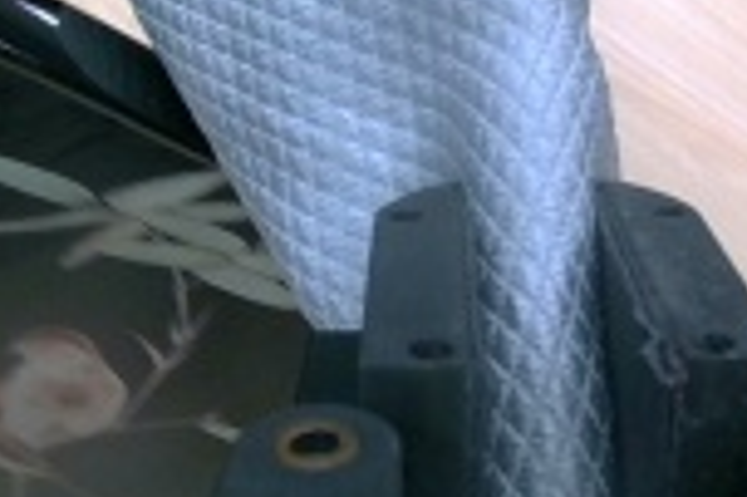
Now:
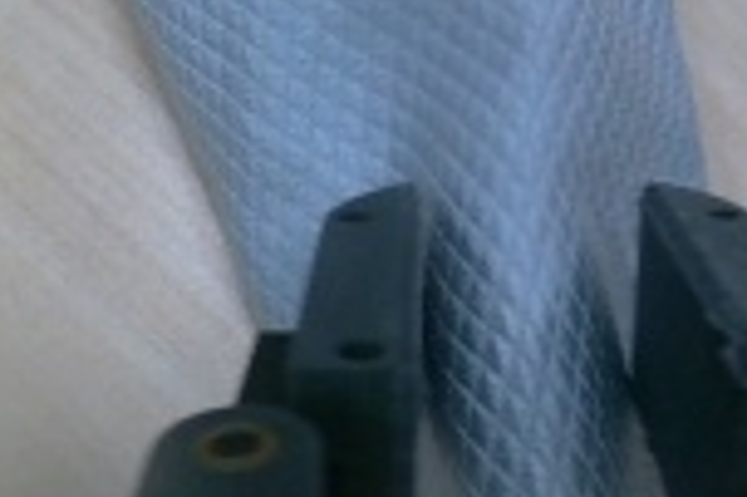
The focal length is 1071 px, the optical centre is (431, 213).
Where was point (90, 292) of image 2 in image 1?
out of view
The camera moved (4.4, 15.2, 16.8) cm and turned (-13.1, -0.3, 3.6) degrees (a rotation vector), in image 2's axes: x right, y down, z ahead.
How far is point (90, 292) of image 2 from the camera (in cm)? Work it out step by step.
Same point in image 1: out of view, so can't triangulate
Estimated depth ≈ 12.7 cm
